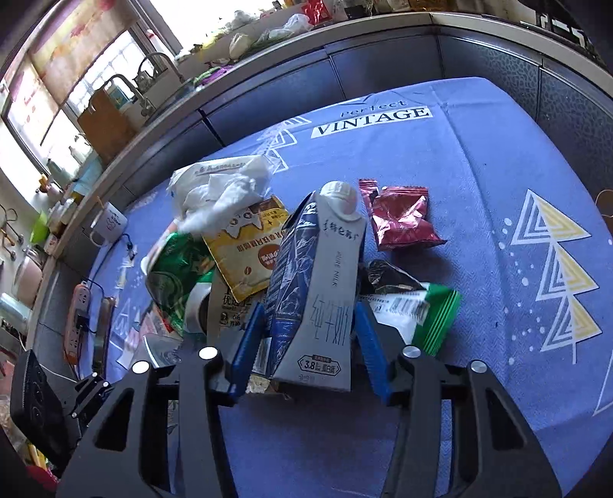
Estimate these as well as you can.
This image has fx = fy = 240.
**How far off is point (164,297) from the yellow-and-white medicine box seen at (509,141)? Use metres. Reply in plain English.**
I can't answer that: there isn't a yellow-and-white medicine box in the photo.

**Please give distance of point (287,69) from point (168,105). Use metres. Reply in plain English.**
approx 0.40 m

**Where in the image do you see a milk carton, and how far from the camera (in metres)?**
(317,290), 0.11 m

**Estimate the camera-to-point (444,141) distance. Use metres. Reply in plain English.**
It's 0.20 m away.

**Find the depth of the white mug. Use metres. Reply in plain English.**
That's 0.45 m.

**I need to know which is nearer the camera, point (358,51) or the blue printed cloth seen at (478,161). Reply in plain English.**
The blue printed cloth seen at (478,161), I think.

